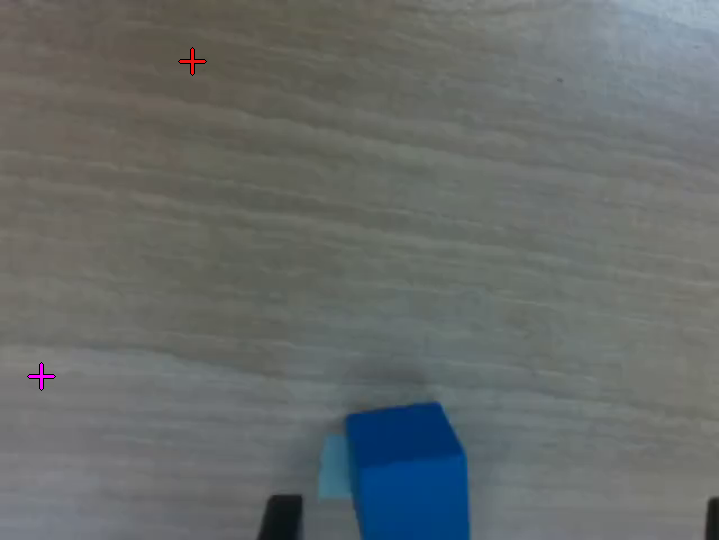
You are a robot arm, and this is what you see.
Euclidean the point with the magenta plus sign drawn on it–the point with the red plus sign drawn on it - 81 millimeters
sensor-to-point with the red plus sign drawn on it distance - 146 millimeters
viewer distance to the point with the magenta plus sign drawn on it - 162 millimeters
